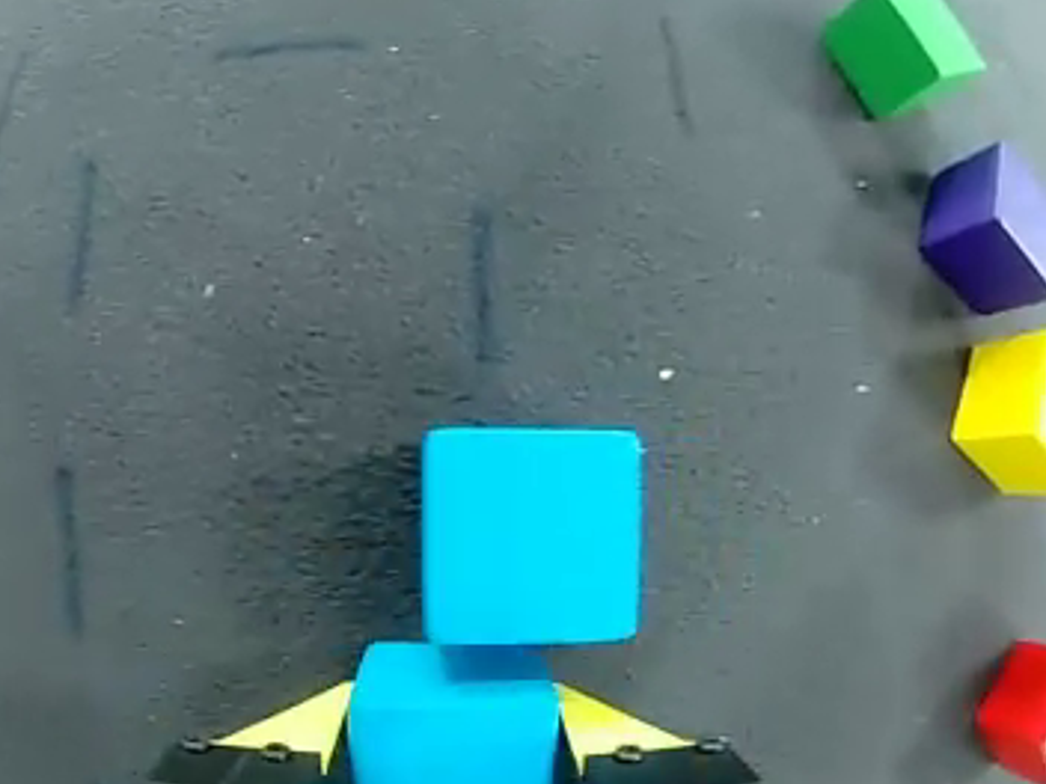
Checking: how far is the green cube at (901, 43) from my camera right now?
97 millimeters

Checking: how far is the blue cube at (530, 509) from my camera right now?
83 millimeters

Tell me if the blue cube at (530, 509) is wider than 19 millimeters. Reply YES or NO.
YES

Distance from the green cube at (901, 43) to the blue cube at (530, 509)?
147 millimeters

